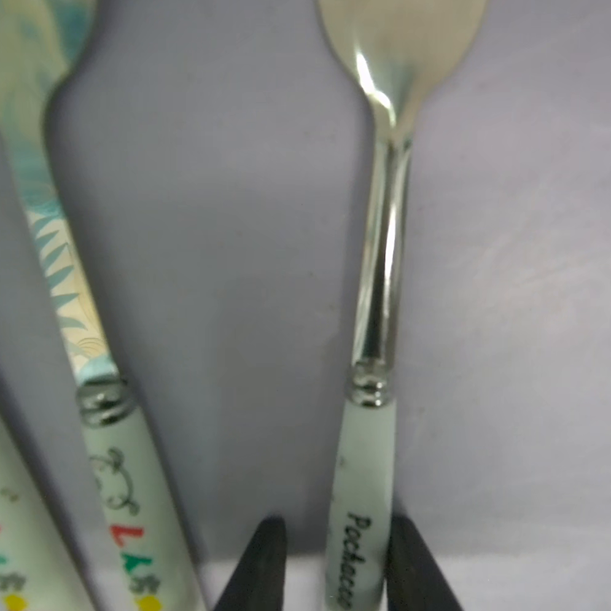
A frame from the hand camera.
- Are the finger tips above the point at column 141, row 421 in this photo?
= no
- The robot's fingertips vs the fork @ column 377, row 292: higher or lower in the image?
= lower
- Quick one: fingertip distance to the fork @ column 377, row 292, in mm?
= 58
